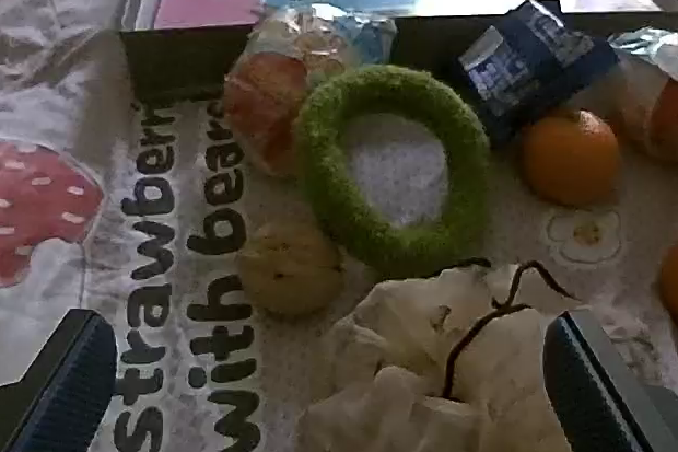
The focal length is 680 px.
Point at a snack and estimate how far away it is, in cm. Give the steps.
Location: (294, 48)
Edge pixels: (240, 141), (346, 11)
Apparent span = √((346 - 240)² + (141 - 11)²) = 168 px
Actual span ≈ 6.6 cm
Distance from the camera = focal length · actual span / apparent span = 680 · 6.6 / 168 = 26.7 cm
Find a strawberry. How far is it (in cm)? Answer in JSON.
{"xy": [9, 197], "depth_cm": 25.7}
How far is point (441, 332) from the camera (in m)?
0.171
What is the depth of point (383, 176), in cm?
26.9
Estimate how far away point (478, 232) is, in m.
0.242
